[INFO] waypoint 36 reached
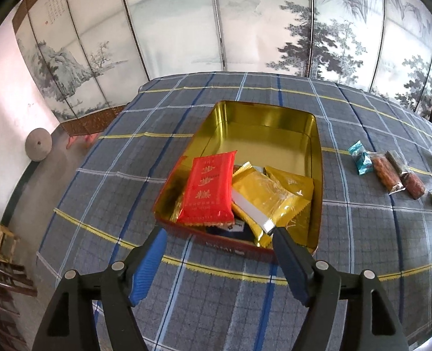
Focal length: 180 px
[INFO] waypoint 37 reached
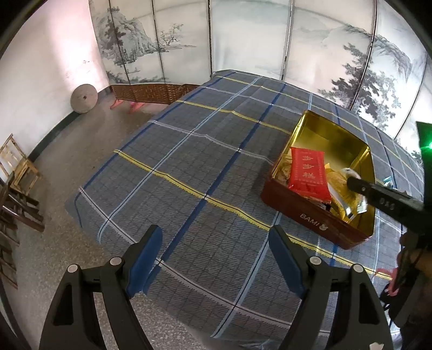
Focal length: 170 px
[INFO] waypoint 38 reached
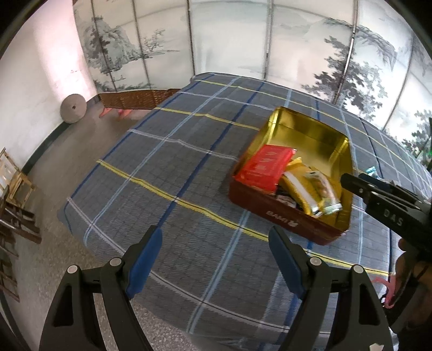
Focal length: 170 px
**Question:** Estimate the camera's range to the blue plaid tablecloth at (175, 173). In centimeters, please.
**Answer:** I'd estimate 27.4 cm.

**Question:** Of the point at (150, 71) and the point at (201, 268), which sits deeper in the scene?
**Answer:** The point at (150, 71) is farther.

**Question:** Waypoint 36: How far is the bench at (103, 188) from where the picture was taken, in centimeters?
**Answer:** It's roughly 28.3 cm from the lens.

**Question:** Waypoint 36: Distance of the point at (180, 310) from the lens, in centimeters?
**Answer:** It's 15.5 cm away.

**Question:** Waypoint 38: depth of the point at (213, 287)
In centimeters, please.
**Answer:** Depth: 16.9 cm.

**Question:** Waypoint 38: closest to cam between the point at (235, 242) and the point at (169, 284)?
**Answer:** The point at (169, 284) is nearer.

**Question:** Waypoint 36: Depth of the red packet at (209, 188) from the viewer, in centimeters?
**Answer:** It's roughly 19.5 cm from the lens.

